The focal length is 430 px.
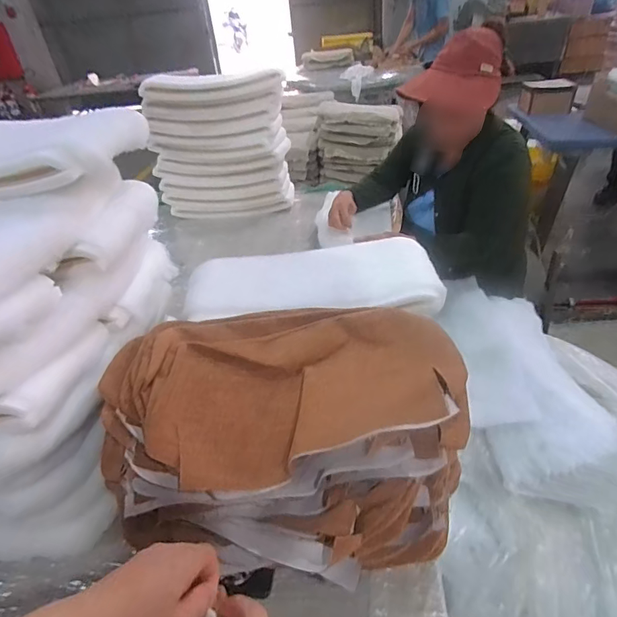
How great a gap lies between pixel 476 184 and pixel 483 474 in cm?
80.6

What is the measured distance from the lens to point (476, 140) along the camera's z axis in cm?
123.8

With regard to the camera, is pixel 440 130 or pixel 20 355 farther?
pixel 440 130

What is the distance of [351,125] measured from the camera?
2308 millimetres

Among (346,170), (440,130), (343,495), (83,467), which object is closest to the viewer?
(343,495)

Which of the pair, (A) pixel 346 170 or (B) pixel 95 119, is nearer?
(B) pixel 95 119

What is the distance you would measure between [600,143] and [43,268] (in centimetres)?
223.8

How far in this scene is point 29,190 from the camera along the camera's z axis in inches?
23.99

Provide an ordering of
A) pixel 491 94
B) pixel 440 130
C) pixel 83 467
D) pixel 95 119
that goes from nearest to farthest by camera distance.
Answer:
pixel 95 119 < pixel 83 467 < pixel 491 94 < pixel 440 130

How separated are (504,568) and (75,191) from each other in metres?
0.99

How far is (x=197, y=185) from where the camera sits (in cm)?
159.1

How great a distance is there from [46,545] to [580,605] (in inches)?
37.51

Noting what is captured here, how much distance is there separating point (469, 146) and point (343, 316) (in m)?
0.84

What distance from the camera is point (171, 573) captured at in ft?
1.25

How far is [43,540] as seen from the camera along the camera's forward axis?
2.045ft

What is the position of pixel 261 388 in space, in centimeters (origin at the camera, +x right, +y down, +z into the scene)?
(-6.9, 11.7, 63.3)

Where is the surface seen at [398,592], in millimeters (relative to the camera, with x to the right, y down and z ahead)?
(124, 393, 599)

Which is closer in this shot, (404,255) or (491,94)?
(404,255)

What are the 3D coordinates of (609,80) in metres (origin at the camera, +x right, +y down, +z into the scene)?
(1.358, -1.025, 1.946)

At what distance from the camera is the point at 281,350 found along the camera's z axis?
67.5 centimetres

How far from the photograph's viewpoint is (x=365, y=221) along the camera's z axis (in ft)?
4.51

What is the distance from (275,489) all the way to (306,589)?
19.4 cm

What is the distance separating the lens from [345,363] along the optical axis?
25.09 inches
